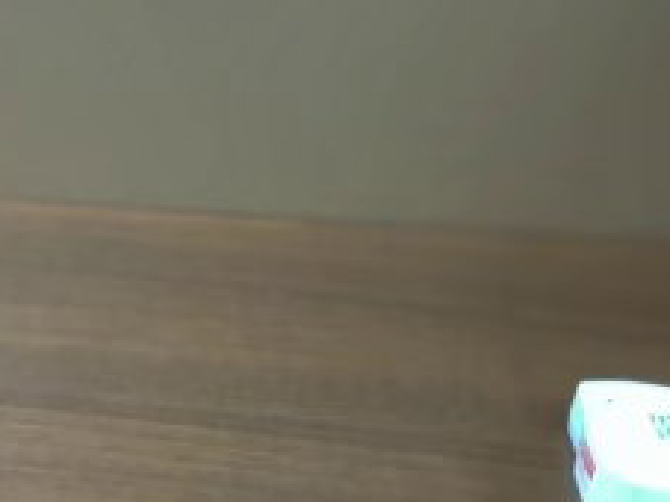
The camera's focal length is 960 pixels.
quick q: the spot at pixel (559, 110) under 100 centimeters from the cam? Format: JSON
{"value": true}
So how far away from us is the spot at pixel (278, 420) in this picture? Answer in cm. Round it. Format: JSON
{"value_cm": 44}
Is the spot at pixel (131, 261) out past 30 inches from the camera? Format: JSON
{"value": false}
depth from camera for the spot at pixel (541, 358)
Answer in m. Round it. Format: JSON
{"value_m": 0.51}
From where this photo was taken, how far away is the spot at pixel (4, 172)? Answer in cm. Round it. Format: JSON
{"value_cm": 62}
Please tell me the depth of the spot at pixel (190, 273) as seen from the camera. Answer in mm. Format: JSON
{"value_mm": 557}
